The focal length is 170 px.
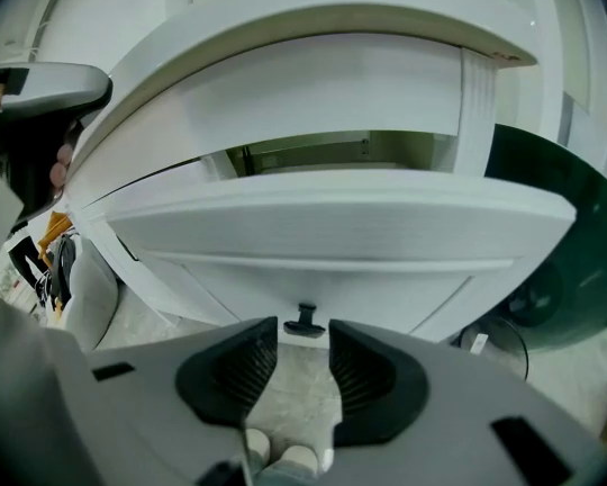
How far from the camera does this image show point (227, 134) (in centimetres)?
14.9

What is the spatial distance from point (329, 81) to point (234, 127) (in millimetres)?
100

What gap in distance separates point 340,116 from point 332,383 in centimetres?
69.2

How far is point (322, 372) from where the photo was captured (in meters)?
0.509

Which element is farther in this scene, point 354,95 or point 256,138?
point 256,138

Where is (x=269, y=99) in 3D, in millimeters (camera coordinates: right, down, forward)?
(-32, -129, 125)

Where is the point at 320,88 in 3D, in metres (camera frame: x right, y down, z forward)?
(0.014, -0.133, 0.114)

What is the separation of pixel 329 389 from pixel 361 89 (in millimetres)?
725

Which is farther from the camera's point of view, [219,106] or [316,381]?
[316,381]

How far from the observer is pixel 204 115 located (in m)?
0.135

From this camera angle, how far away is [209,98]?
12.4cm

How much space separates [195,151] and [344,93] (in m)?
0.168

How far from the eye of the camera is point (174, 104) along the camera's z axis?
0.408ft

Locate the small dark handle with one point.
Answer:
(306, 321)

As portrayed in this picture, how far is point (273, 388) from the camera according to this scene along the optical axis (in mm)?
489

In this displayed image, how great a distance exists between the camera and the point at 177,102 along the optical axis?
124mm

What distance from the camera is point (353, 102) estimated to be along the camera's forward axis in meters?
0.118

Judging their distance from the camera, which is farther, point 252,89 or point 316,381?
point 316,381
